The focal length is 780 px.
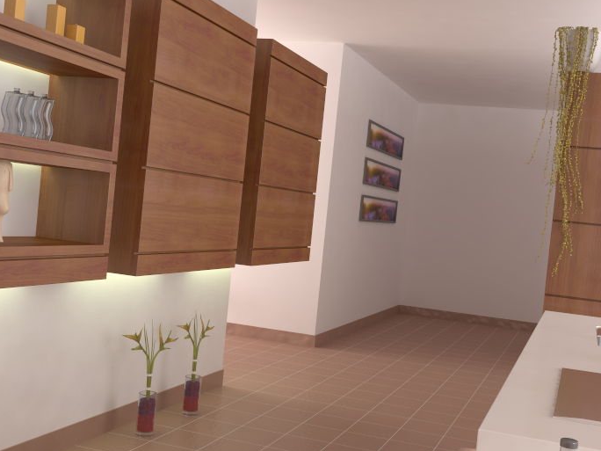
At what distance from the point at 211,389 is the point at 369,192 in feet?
11.0

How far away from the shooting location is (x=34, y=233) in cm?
299

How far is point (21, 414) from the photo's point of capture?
3130mm

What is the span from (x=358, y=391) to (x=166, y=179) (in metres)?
2.30

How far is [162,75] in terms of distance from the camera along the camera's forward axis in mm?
3145

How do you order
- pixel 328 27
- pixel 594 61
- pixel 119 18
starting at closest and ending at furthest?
pixel 119 18 < pixel 594 61 < pixel 328 27

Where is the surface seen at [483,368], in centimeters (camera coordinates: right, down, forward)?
(146, 114, 612)

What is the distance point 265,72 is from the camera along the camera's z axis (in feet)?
13.5

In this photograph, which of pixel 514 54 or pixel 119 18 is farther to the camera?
pixel 514 54

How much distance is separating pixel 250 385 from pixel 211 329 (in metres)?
0.81

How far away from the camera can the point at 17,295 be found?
3040mm

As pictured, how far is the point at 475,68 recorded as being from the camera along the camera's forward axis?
22.2ft

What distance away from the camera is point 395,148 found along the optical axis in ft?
27.1

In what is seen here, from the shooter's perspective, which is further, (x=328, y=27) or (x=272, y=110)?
(x=328, y=27)

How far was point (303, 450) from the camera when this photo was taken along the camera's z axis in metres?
3.66

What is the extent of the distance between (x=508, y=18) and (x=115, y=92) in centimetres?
309

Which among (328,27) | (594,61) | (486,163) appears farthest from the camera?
(486,163)

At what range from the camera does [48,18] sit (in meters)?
2.68

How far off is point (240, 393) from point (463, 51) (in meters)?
3.27

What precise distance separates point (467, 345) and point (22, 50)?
5555 mm

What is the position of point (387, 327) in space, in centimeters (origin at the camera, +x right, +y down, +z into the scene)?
(89, 104, 792)

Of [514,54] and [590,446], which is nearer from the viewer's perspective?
[590,446]

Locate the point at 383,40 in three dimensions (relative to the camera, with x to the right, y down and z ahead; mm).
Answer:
(650, -1447, 6073)
